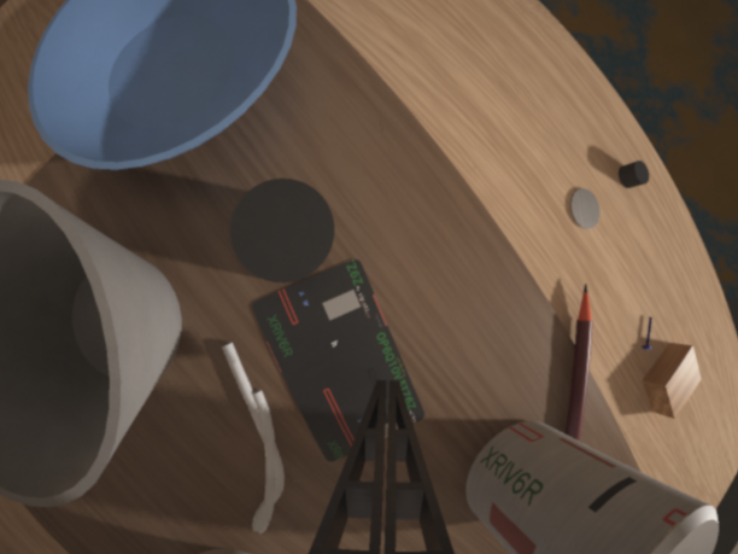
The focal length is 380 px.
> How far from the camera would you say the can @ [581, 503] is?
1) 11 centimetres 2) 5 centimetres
1
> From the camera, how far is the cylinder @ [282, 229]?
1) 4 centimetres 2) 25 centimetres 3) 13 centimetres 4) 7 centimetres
3
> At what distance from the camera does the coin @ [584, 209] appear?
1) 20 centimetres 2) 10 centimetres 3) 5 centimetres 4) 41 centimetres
1
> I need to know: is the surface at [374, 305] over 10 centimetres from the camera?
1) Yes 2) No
1
